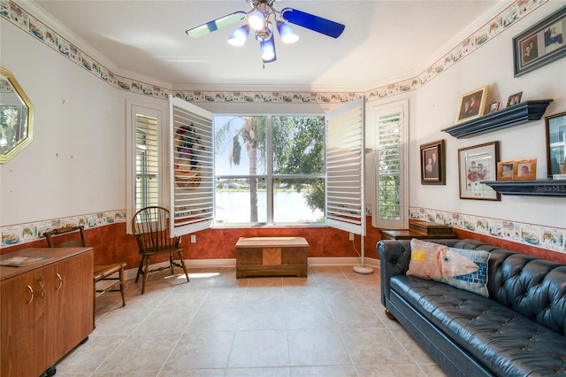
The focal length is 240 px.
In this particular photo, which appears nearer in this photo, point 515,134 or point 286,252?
point 515,134

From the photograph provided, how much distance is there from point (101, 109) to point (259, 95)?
216cm

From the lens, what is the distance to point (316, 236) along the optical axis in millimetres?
3881

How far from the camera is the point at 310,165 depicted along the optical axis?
13.1 ft

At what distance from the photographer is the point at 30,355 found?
151 cm

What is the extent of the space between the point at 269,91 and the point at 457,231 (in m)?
3.22

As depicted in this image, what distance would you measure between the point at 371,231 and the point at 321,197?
95 cm

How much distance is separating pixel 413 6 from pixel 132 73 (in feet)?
11.5

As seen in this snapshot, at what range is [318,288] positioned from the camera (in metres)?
3.01

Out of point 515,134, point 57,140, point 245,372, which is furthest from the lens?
point 57,140

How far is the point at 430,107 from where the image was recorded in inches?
121

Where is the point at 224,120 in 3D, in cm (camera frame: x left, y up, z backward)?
(97, 112, -391)

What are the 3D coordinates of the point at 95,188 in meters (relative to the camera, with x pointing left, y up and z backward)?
(2.27, -0.01, -2.87)

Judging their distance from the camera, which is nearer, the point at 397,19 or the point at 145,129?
the point at 397,19

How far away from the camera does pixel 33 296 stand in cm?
155

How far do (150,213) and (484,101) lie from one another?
4.16 meters

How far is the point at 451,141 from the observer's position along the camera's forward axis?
8.98ft

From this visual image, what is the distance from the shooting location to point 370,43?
2709mm

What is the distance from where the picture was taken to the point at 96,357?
1.83 metres

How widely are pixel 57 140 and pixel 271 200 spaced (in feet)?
8.86

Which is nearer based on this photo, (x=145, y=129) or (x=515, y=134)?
(x=515, y=134)

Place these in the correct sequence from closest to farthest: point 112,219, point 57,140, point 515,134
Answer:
1. point 515,134
2. point 57,140
3. point 112,219

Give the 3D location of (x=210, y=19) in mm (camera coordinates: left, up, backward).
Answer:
(727, 1680, -2359)
